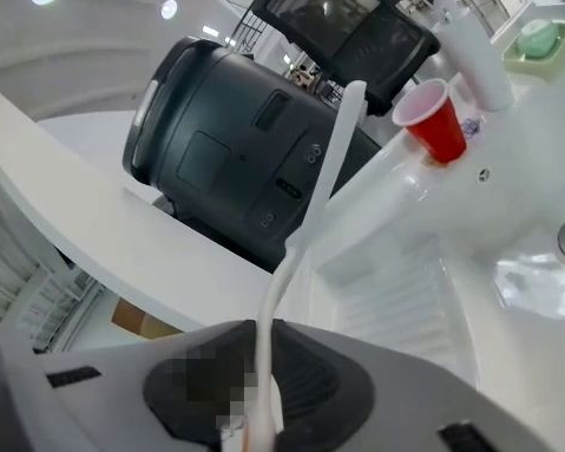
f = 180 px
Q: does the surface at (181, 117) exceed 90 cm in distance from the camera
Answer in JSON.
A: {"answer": false}
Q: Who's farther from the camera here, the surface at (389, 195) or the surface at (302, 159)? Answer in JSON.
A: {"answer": "surface at (302, 159)"}
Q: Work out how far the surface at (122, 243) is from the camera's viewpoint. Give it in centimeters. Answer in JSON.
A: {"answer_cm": 34.5}
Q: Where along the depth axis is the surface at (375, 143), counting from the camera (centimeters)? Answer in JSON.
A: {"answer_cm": 54.8}
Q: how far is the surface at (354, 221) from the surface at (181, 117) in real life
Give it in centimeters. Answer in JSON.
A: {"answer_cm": 51.1}
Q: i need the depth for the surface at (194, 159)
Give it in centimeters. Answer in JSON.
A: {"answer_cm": 46.4}
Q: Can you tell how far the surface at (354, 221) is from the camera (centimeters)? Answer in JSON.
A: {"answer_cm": 28.2}
